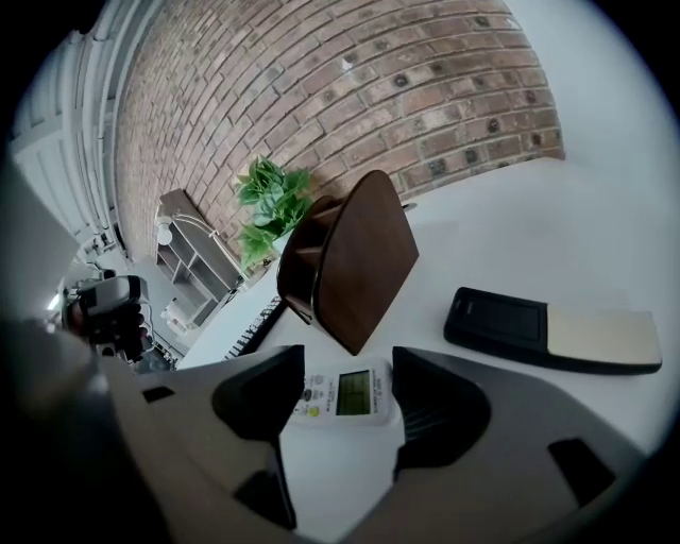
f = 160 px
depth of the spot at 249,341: 21.9 centimeters
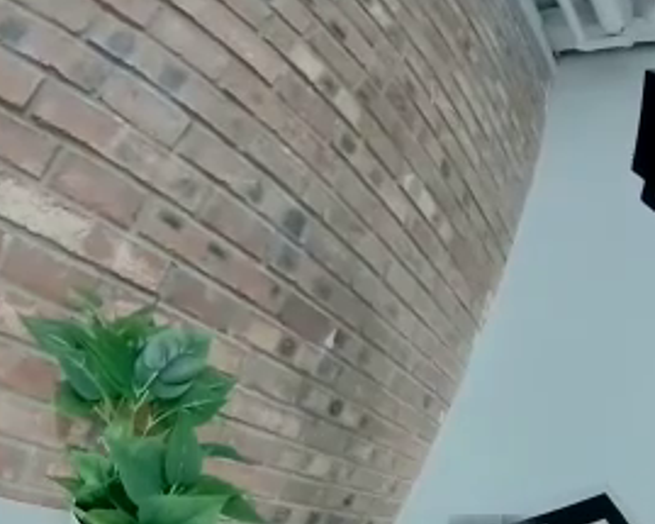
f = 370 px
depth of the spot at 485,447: 84.5 centimeters
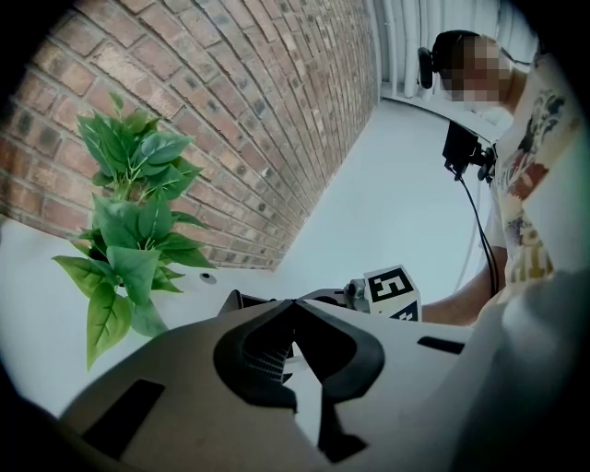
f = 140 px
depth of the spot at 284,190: 60.4 centimeters
